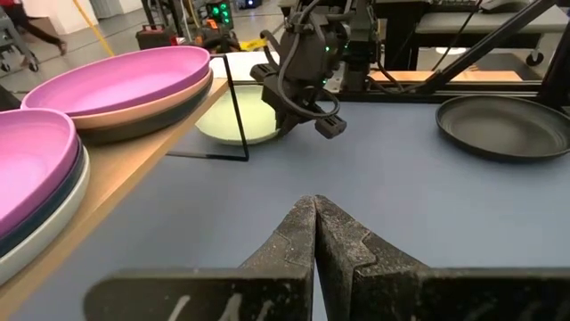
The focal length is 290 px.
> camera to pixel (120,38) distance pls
3.978 metres
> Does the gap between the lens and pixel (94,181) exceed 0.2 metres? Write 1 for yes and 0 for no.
1
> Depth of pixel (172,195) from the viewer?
0.437 metres
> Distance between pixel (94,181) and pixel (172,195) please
0.203 metres
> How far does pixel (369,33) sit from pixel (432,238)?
0.397 metres
